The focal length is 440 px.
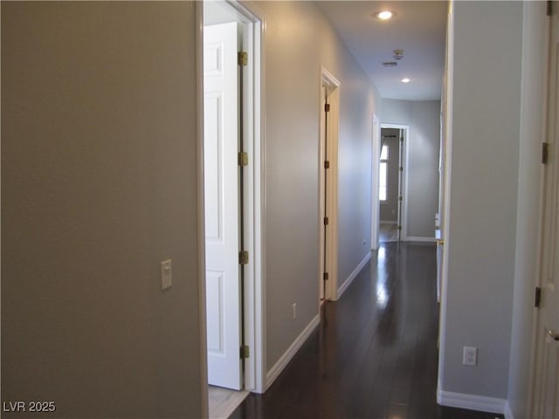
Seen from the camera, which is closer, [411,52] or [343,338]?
[343,338]

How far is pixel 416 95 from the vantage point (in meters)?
8.63

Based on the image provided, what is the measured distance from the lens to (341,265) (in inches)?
204

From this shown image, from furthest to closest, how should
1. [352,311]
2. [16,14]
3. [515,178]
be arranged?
[352,311] > [515,178] > [16,14]

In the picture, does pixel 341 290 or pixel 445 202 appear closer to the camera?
pixel 445 202

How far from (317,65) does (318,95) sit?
0.91 feet

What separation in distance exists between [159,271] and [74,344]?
475 mm

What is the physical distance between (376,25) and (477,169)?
2550 millimetres

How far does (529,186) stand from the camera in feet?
7.05

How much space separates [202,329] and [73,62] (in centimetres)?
128

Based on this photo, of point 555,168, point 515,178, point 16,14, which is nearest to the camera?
point 16,14

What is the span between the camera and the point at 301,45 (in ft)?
11.5

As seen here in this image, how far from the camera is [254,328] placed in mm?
2811

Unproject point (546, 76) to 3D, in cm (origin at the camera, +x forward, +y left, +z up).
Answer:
(188, -115, 57)

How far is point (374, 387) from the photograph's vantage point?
293 centimetres

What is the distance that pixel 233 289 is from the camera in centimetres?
279

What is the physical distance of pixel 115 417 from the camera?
1499 millimetres

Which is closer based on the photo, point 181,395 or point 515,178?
point 181,395

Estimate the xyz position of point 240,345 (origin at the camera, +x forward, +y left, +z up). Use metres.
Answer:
(2.83, 0.25, -0.88)

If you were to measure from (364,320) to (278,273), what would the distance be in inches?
63.3

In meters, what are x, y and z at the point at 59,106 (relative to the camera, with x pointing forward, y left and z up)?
(1.22, 0.62, 0.29)

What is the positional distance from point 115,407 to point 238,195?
1503 millimetres

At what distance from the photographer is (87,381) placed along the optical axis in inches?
53.7
